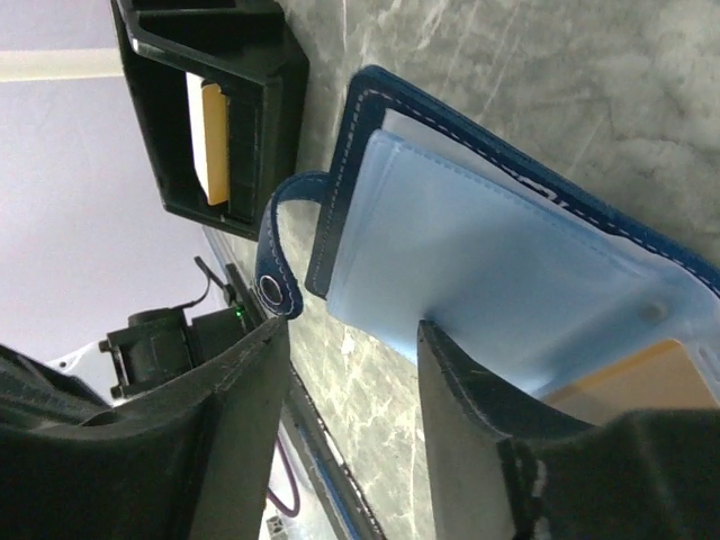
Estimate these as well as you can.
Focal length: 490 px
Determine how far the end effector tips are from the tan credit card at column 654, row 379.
0.081 metres.
